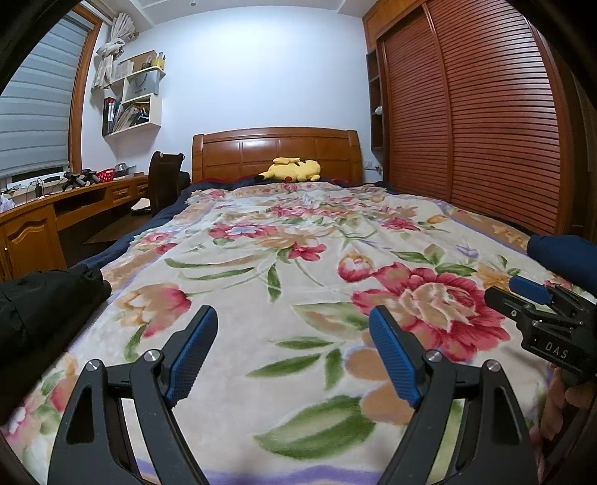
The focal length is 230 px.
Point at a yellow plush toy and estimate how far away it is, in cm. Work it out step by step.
Pixel: (284, 169)
Opposite edges: (268, 168), (319, 171)
Size in the image = √((319 - 268)² + (171 - 168)²) = 51 px
Physical size ≈ 38.3 cm
Distance from the camera = focal length · physical size / size in the image = 230 · 38.3 / 51 = 172.7 cm
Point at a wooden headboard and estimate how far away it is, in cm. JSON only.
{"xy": [224, 155], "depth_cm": 173.7}
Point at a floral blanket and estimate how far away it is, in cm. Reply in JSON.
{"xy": [293, 400], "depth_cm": 18.0}
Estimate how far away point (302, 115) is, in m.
1.778
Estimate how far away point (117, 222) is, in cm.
126.3
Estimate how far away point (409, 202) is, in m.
0.923
